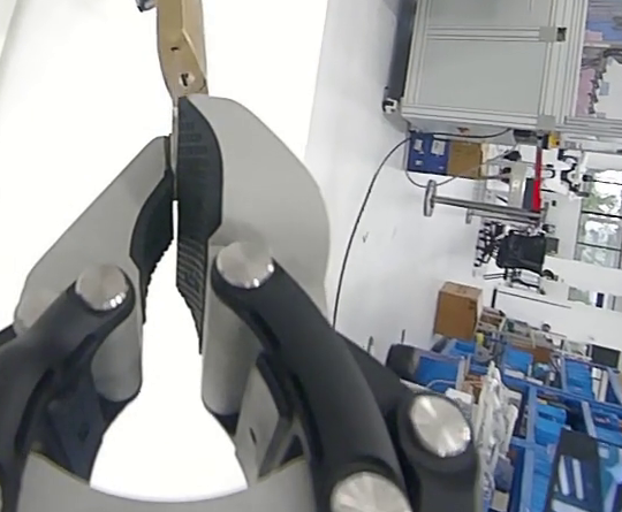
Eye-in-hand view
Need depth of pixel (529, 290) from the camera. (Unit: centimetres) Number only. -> 664.0
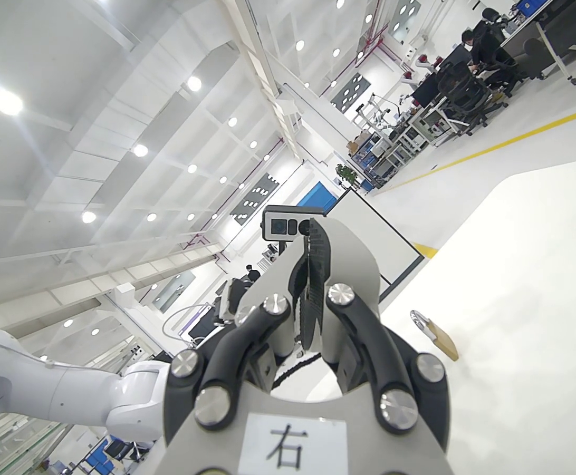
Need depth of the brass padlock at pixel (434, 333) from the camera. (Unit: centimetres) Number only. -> 28.3
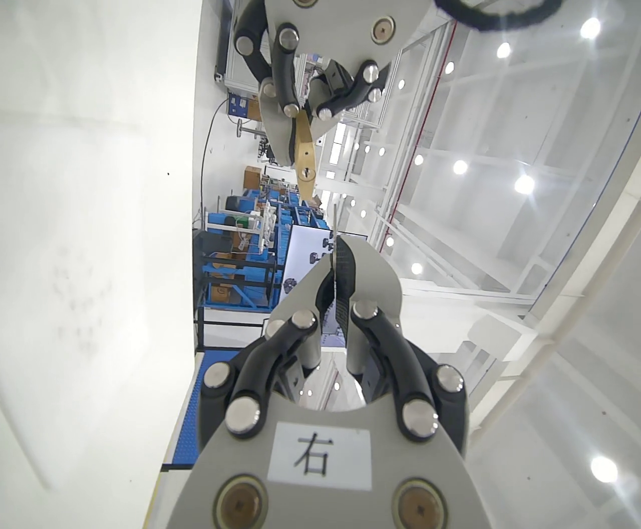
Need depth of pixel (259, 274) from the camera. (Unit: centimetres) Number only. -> 265.5
